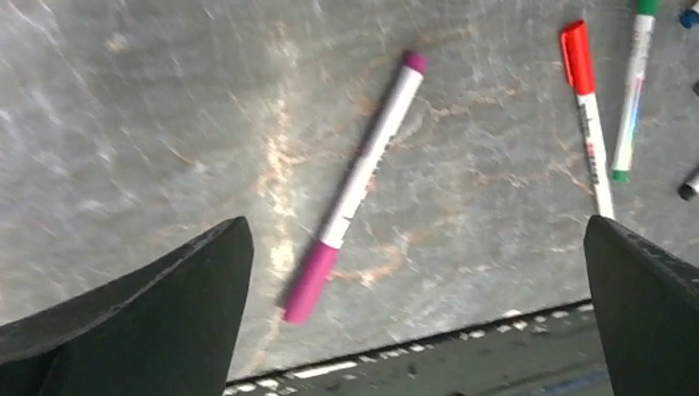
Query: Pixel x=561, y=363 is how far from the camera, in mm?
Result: 391mm.
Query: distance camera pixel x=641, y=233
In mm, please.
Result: 381mm.
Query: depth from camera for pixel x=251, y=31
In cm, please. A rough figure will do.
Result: 24cm.
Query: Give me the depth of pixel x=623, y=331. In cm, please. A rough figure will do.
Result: 12cm.
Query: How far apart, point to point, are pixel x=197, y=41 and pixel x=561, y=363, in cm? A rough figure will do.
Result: 31cm.
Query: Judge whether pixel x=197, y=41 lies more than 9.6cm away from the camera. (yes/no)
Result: Yes.
